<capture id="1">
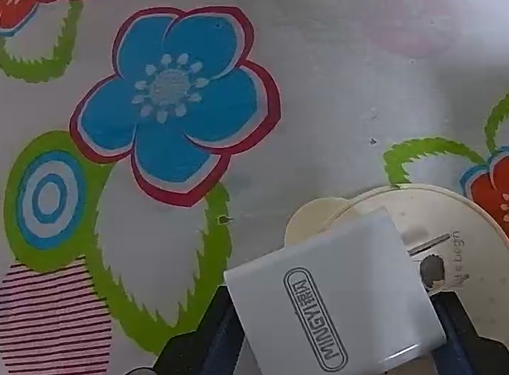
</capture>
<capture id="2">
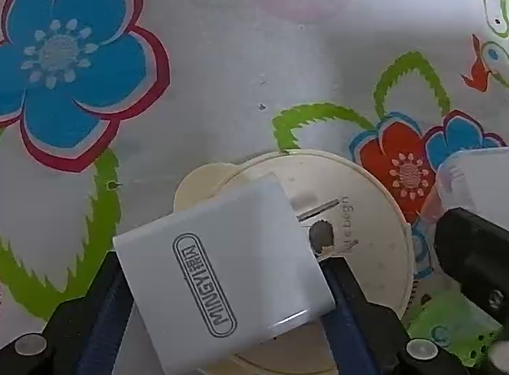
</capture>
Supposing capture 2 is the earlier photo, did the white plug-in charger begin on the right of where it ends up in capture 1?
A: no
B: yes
A
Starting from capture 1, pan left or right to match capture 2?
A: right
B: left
A
